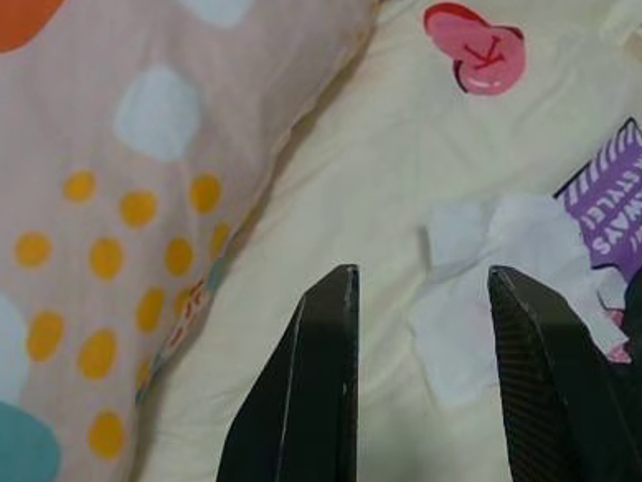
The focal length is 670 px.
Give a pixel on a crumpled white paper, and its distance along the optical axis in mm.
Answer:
[457, 337], 312 mm

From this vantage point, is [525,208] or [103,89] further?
[525,208]

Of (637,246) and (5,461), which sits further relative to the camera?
(637,246)

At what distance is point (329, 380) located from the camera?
81mm

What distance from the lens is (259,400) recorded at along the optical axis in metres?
0.081

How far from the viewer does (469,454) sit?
0.972ft

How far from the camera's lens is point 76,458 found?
0.251 metres

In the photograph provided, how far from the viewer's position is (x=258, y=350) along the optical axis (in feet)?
1.028

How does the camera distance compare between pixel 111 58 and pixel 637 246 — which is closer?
pixel 111 58

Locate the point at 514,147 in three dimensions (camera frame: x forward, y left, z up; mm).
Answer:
(362, -107, 52)

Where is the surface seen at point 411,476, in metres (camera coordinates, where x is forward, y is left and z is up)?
(0.295, -0.040, -0.102)

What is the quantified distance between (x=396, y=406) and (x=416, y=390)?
0.038 feet

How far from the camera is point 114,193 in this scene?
26.2 cm

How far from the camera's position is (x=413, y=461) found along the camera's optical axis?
29.6 centimetres

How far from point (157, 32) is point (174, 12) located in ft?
0.041

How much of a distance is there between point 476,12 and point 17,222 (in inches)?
11.50

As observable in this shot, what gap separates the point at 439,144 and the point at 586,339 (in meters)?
0.284

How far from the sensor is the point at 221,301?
319 mm
